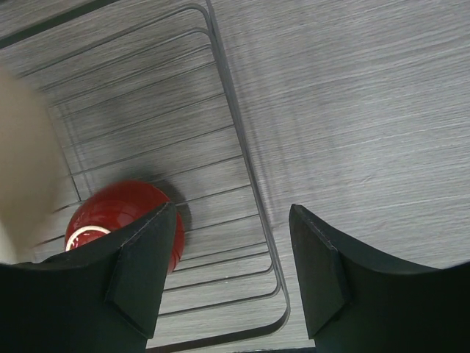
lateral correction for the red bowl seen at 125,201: left: 3.7 in
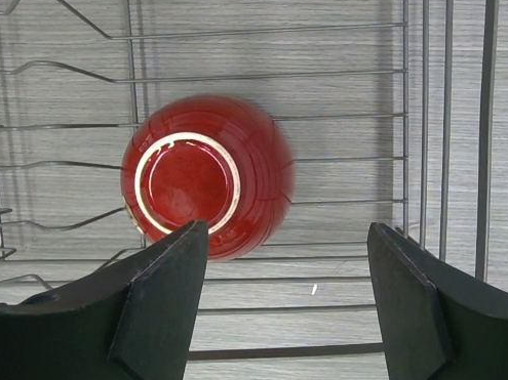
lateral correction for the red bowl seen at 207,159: left: 1.7 in
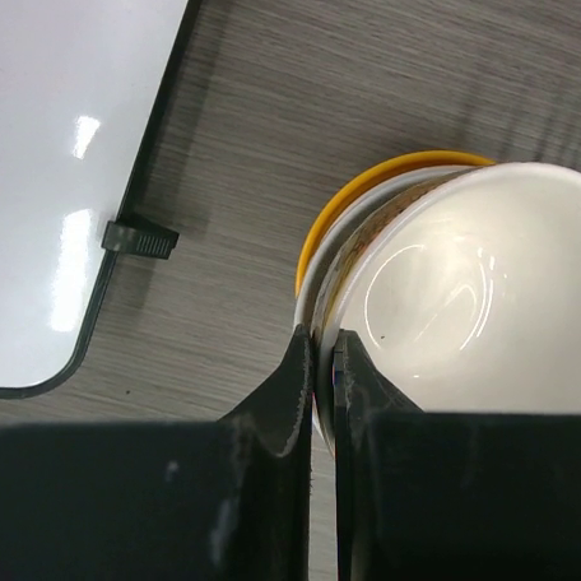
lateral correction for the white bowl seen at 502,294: right: 2.4 in
